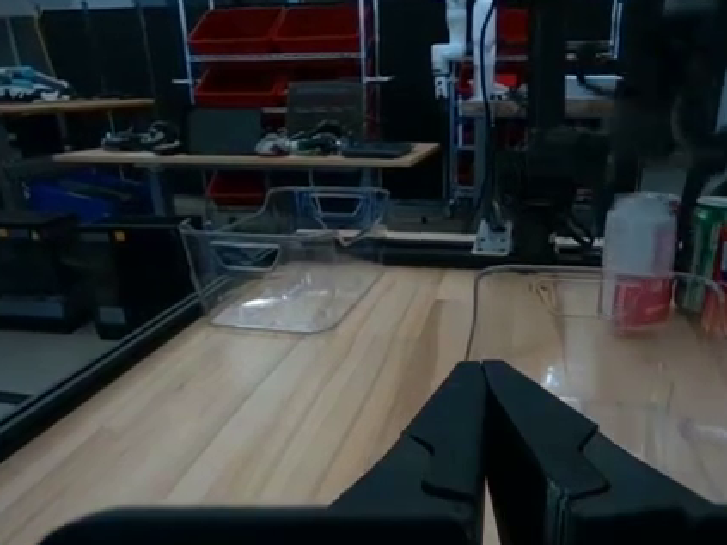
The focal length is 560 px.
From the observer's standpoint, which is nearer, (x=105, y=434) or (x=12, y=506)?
(x=12, y=506)

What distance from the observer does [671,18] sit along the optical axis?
397mm

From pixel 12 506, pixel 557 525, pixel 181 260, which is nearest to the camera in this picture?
pixel 557 525

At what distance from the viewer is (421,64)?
354.9 centimetres

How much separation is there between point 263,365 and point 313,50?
130.18 inches

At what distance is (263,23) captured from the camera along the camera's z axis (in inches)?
139.64

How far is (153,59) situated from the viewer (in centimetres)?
398.6

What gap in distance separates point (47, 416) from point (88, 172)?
131.79 inches

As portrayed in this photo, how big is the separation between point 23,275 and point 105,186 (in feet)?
2.46

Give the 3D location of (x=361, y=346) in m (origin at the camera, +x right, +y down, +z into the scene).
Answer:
(-0.001, 0.073, 0.548)

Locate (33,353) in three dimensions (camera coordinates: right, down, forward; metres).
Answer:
(-1.469, 0.366, 2.645)

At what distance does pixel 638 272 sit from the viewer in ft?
1.71

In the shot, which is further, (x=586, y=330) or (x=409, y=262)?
(x=409, y=262)

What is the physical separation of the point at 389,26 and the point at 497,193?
3123 millimetres

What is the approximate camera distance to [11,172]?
326.7 cm

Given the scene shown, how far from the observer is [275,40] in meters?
3.49

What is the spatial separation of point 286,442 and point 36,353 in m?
2.65

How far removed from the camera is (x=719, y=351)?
1.596 feet

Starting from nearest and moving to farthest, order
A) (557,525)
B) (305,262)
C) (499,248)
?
(557,525) < (305,262) < (499,248)

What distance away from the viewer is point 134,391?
0.49 meters

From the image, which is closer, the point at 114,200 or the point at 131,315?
the point at 131,315

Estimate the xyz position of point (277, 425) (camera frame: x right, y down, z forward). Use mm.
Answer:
(-64, 116, 428)

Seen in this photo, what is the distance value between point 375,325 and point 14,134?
362.5 cm
